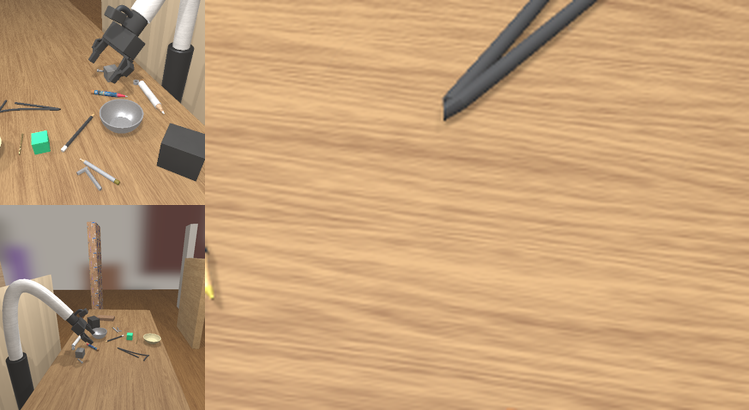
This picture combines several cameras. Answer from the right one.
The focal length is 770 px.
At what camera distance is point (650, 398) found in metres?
0.199

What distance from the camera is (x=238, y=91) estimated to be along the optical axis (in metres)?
0.251

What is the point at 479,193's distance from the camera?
9.14 inches

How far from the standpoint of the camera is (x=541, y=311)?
212 millimetres

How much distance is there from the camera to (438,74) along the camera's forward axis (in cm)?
25.7

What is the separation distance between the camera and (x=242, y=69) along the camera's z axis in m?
0.256
